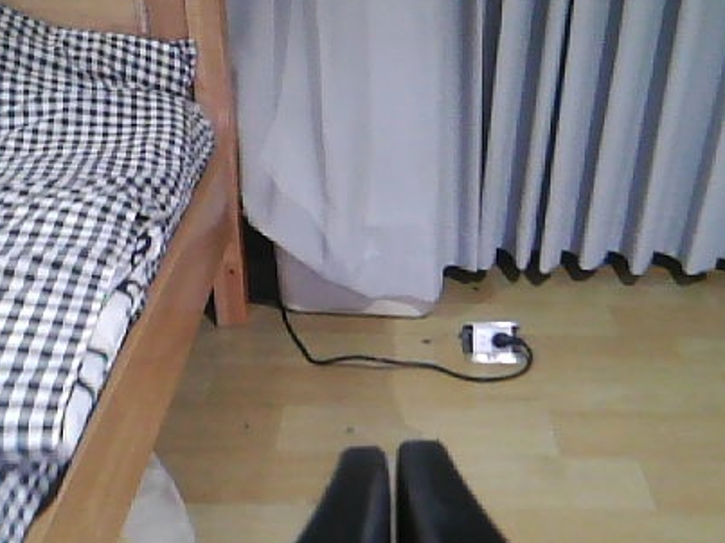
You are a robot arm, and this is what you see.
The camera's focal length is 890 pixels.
A string stretched from the spot at pixel (x=116, y=488) to the spot at pixel (x=225, y=525) would measure 0.37 m.
The distance of the spot at pixel (x=304, y=293) from the spot at pixel (x=619, y=540) is about 0.82 m.
By my estimate, the spot at pixel (x=304, y=293) is 1.87 m from the camera.
The depth of the spot at pixel (x=116, y=488) is 1.03 m.
